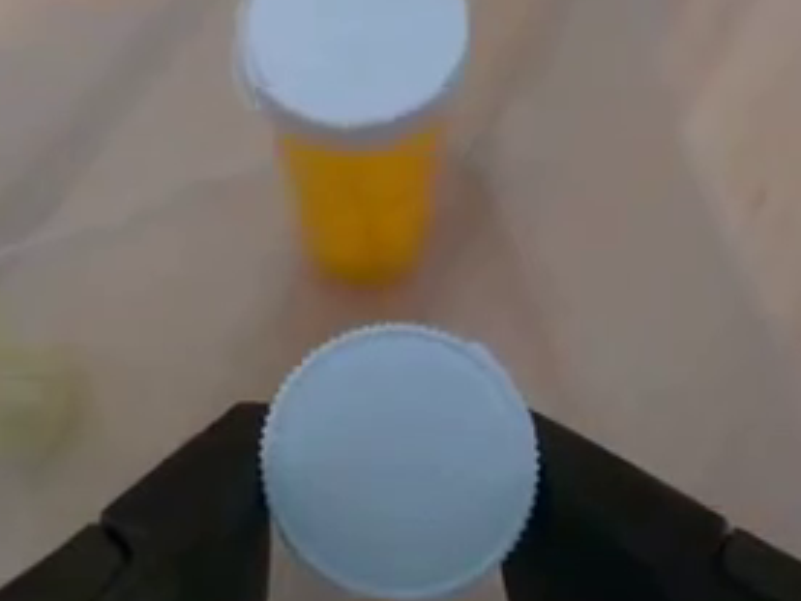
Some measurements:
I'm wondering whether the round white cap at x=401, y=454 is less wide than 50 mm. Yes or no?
Yes.
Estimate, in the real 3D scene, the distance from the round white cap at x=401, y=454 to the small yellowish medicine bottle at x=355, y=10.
49 mm.
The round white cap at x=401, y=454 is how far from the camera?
87 mm.
